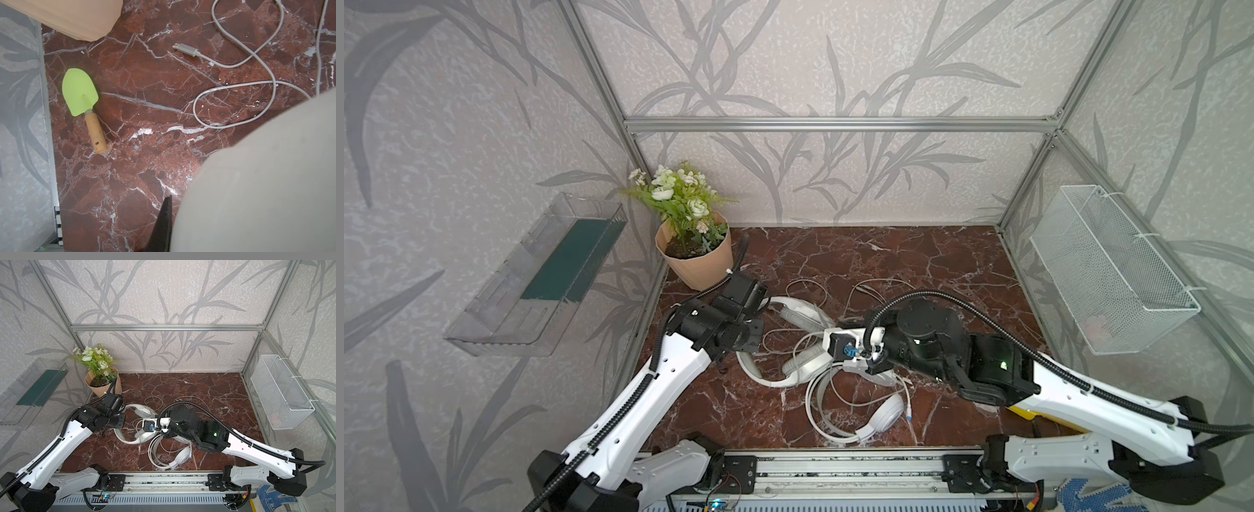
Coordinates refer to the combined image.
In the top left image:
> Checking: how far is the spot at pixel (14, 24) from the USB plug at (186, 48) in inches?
16.6 inches
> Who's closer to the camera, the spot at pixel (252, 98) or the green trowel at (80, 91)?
the spot at pixel (252, 98)
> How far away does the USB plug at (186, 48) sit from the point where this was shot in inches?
10.4 inches
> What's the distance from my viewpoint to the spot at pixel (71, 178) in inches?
13.3 inches
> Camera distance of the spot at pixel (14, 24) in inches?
14.5 inches
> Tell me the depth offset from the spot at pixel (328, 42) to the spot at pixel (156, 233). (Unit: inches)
-6.5 inches
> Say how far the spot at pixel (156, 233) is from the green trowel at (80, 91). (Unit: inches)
13.2 inches
